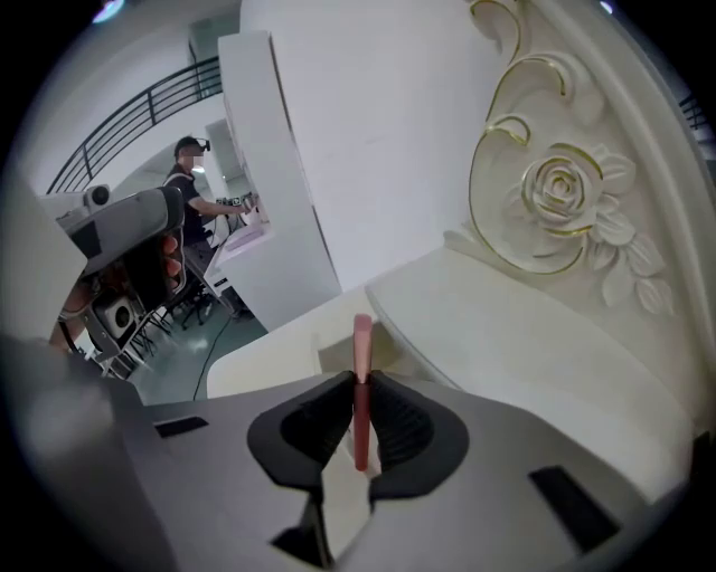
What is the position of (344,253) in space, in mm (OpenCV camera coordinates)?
(-78, -167, 794)

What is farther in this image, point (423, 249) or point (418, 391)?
point (423, 249)

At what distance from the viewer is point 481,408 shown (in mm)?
54

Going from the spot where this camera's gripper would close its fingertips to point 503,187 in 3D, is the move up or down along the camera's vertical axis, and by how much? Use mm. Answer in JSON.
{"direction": "up", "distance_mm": 142}

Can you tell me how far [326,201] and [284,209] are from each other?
0.906 feet

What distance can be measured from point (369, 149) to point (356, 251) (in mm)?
382

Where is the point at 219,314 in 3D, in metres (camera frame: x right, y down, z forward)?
(-1.952, 0.368, 1.944)

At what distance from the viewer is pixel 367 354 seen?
0.344 feet

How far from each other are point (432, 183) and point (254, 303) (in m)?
1.101

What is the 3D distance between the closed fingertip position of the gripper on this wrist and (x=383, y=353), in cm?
9.5

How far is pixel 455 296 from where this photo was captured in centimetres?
14.5

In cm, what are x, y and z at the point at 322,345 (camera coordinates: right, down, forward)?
(-3.7, 5.6, 15.8)

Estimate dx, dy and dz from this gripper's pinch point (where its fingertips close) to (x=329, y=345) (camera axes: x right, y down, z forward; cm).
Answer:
(-2.3, 0.3, 5.2)

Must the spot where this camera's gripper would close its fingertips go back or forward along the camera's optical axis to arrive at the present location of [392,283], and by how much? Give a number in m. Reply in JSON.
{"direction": "forward", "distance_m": 0.071}

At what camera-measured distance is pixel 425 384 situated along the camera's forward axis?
8.2 centimetres

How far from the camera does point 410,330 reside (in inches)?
5.00

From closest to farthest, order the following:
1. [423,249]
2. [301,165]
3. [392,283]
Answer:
[392,283] < [423,249] < [301,165]

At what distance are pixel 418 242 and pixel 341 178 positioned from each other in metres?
0.339

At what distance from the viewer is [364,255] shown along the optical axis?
0.597m

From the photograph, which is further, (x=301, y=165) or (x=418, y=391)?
(x=301, y=165)

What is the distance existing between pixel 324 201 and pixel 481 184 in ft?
2.282

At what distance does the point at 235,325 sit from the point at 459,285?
7.364 feet

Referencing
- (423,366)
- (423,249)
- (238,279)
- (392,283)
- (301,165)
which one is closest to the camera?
(423,366)

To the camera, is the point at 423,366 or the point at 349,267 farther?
the point at 349,267

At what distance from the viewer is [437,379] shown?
0.096 m

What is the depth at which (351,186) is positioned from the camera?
0.445m

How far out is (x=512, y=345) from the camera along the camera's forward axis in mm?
94
